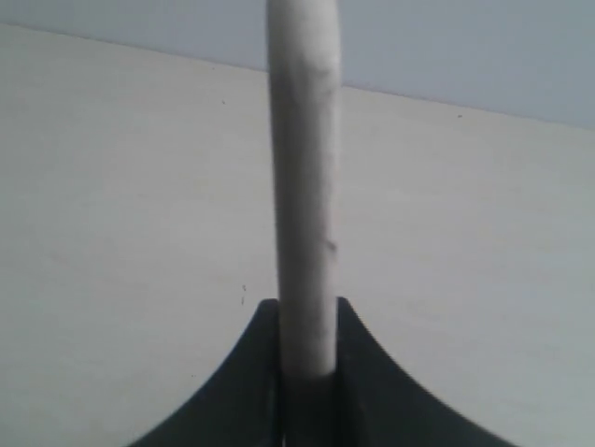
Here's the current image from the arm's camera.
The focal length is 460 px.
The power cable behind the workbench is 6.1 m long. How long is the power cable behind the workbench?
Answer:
The power cable is 6.1 m long.
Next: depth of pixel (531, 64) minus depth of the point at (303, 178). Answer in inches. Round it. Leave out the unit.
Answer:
15
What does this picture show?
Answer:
A blurry, pale rod-shaped object stands upright in the view between dark gripper fingers, with a plain light surface behind it.
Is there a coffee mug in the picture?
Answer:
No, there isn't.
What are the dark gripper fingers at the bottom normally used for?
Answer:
Grasping and holding things
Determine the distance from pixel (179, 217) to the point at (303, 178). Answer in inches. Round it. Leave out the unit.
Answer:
10
